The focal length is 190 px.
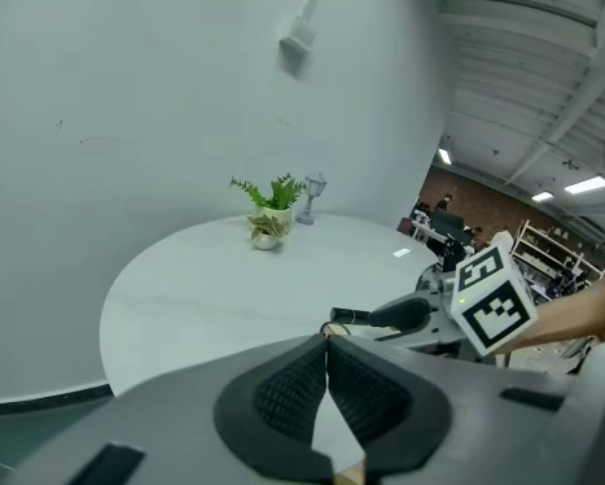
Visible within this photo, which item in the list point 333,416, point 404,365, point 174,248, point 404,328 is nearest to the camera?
point 404,365

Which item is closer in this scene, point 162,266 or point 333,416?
point 333,416

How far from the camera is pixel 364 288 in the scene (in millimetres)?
435

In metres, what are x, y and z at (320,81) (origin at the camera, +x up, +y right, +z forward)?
(0.579, 0.052, 0.581)

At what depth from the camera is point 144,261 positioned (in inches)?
12.56

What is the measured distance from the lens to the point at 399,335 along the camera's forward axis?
7.87 inches

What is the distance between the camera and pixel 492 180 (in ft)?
11.20

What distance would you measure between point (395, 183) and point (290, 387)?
159.4 centimetres

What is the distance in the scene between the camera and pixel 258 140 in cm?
56.6

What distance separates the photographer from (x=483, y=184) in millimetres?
3556

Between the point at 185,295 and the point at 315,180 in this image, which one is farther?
the point at 315,180

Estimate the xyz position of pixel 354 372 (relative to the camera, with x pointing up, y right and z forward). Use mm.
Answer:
(-59, 22, 77)

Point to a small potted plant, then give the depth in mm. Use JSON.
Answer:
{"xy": [270, 212], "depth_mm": 515}

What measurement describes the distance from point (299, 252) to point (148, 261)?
0.34 metres

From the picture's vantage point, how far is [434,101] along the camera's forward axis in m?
1.23

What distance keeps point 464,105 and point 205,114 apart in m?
3.50

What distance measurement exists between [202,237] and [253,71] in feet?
1.55

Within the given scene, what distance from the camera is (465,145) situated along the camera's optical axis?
3.12 m
